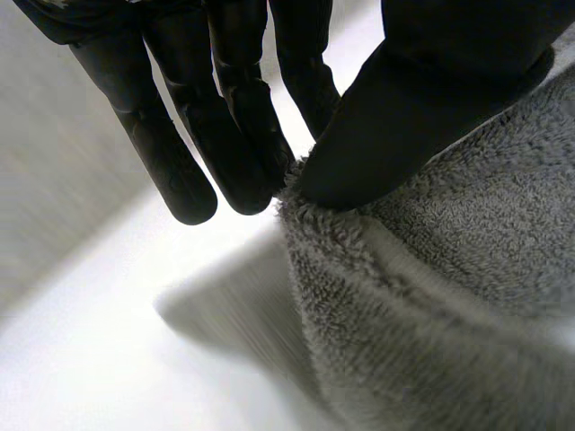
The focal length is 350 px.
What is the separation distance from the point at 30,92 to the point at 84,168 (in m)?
0.123

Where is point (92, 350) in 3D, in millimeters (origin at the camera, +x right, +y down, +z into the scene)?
(-194, 132, 348)

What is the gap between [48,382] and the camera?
348mm

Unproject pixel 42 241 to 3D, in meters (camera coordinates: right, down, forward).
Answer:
(-0.393, 0.036, 0.560)

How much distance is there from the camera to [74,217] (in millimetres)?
573

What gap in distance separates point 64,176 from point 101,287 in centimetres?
23.4

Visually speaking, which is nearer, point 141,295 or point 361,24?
point 141,295

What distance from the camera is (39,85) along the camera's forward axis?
490 millimetres

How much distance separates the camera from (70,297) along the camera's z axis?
1.428 ft

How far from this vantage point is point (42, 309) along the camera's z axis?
0.450m

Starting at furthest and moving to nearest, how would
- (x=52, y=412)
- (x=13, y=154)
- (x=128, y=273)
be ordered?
1. (x=13, y=154)
2. (x=128, y=273)
3. (x=52, y=412)

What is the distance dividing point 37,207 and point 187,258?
334 millimetres

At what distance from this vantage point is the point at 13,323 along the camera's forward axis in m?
0.461

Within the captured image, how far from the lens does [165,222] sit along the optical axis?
1.457 ft

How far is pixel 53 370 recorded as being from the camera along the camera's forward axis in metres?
0.357

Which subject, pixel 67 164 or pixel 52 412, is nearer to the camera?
pixel 52 412

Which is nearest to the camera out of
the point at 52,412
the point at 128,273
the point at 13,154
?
the point at 52,412

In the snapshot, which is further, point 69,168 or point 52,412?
point 69,168

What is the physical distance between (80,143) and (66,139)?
19 mm

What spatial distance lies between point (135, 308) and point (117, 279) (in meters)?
0.071

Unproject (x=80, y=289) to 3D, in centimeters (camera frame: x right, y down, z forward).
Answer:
(-25.9, 8.9, 43.6)

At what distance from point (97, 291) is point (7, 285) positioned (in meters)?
0.251

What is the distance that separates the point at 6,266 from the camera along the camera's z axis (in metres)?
0.547
